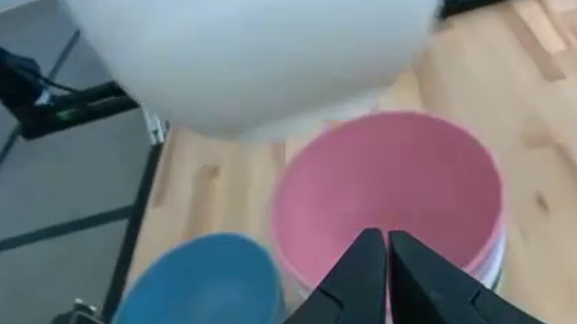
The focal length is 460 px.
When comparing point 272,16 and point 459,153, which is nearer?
point 272,16

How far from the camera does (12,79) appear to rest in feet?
2.542

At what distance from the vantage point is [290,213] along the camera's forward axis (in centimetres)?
31.5

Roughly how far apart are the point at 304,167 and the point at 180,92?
170 mm

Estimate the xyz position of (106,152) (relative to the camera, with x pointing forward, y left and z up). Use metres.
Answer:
(2.230, 0.812, 0.044)

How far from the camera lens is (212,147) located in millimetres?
648

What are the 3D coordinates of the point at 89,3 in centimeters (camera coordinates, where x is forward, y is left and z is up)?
(16.4, 6.5, 5.2)

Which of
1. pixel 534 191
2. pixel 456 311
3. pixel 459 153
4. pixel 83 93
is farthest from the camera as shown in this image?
pixel 83 93

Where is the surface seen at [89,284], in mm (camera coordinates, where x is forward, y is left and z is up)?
(1679, 672, -421)

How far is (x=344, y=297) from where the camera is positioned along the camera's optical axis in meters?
0.070

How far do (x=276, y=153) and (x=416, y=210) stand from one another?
278 mm

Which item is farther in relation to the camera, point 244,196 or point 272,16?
point 244,196

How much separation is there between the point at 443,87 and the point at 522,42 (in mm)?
128

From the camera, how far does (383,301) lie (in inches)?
2.73

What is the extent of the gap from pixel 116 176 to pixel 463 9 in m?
1.730

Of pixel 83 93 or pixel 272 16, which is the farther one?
pixel 83 93

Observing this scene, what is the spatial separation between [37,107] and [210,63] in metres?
0.758

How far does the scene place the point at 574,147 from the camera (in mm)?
437

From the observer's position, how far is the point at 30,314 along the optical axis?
1676mm

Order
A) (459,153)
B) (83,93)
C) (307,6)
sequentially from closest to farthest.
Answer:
(307,6) < (459,153) < (83,93)

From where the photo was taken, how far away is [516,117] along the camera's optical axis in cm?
49.3

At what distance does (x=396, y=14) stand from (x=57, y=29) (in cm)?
382.4

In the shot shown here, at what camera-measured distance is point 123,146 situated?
2210 mm
